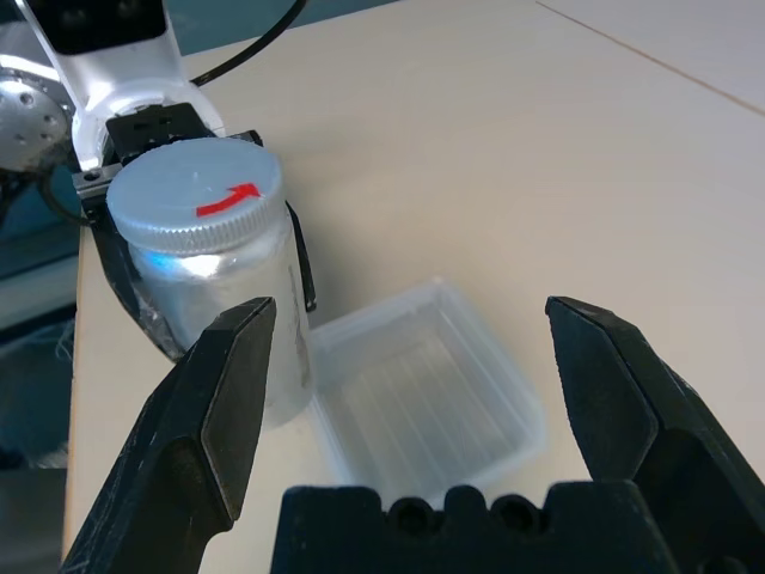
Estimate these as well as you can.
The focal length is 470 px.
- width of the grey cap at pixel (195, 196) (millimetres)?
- approx. 49 millimetres
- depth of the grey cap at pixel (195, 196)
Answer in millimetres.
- approx. 134 millimetres
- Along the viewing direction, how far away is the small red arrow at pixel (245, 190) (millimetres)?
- approx. 135 millimetres
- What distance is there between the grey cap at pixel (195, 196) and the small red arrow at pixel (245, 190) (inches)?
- approx. 0.6 inches
